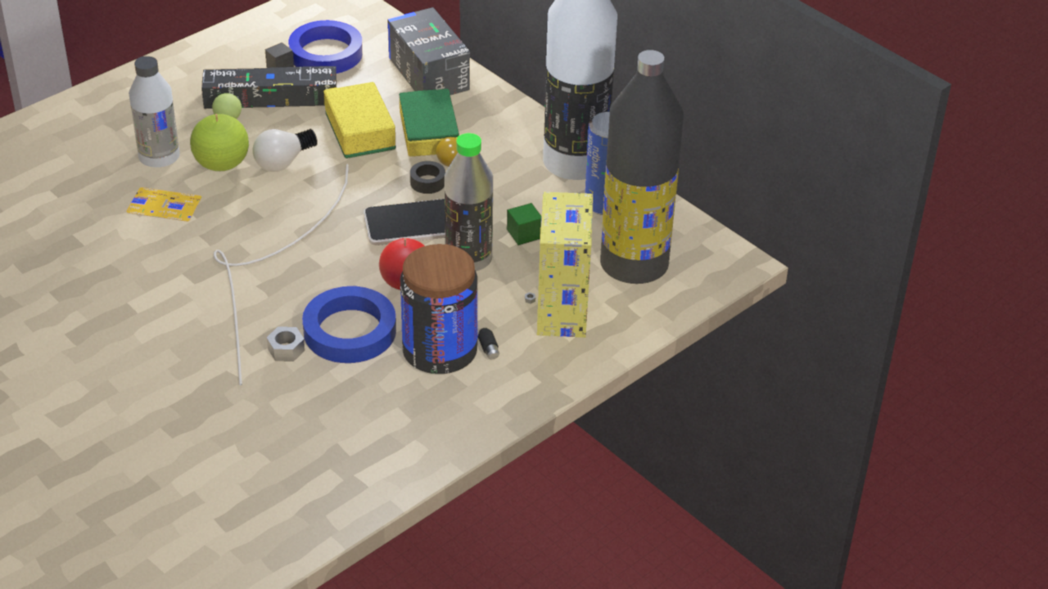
Q1. Compared with the sponge at pixel 359,119, is the point at 309,504 farther from the camera? (yes/no)
A1. no

Q2. How far is the box at pixel 564,264 from me, looking through this camera in m?
A2. 2.10

Q3. the depth at the point at 652,281 in m?
A3. 2.26

